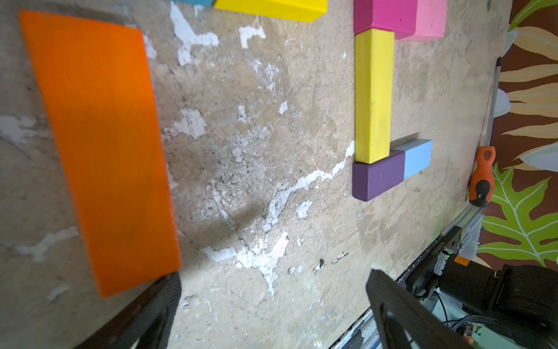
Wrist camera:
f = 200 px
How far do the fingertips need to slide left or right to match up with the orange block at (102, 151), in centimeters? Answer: 5.9 centimeters to the left
